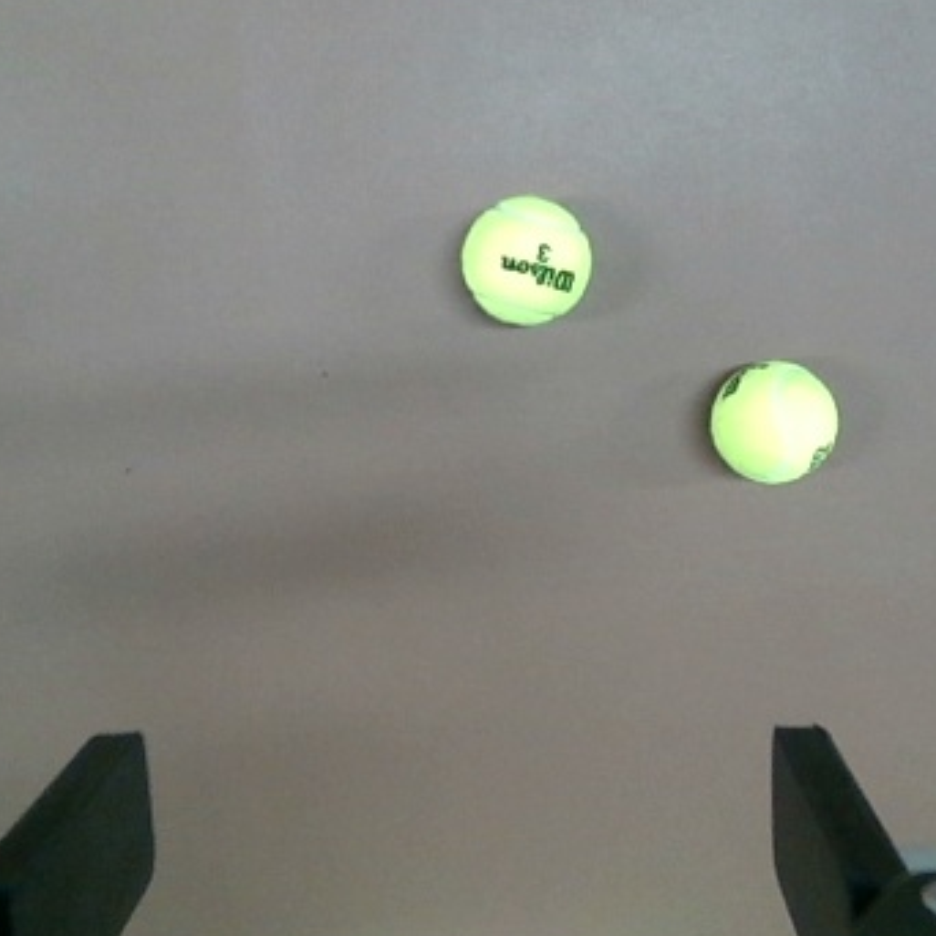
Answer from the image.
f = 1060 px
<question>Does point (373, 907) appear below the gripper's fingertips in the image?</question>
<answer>Yes.</answer>
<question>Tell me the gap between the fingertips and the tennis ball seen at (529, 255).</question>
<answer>0.398 m.</answer>
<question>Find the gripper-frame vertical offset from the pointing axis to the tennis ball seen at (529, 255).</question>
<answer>0.070 m up.</answer>
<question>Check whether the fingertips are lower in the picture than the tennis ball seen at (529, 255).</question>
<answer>Yes.</answer>
